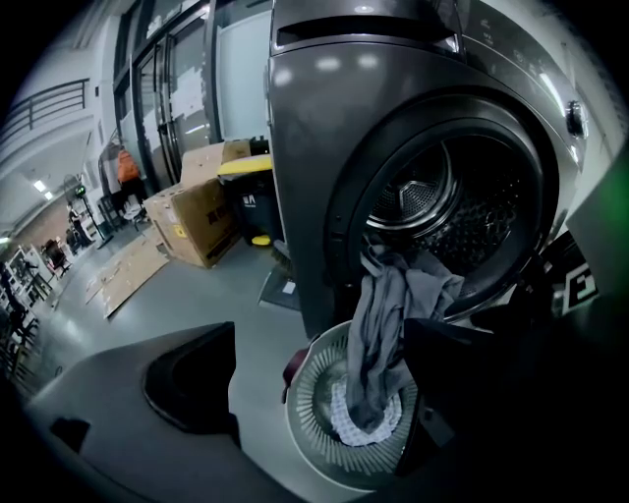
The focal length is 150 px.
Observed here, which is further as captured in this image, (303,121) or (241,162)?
(241,162)

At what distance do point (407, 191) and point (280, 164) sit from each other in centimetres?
59.8

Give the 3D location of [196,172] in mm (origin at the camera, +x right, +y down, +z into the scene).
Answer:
(-863, -556, 802)

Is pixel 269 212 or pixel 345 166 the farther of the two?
pixel 269 212

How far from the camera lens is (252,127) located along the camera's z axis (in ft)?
3.357

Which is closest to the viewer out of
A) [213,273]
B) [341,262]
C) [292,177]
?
[292,177]

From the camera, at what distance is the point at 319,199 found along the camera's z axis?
0.600 ft

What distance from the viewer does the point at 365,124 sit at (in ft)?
0.386

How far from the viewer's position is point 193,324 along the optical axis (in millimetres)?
530

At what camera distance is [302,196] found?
0.186 meters

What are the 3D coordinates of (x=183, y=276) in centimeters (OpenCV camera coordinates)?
(-86.0, 16.4, 74.8)

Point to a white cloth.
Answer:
[370, 436]

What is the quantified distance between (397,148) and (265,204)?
735 mm

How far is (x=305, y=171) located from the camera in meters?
0.164

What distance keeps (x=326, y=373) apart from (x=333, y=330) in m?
0.272

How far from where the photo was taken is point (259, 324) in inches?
22.41

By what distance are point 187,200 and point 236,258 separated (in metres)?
0.448

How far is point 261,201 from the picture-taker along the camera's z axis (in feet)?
2.450
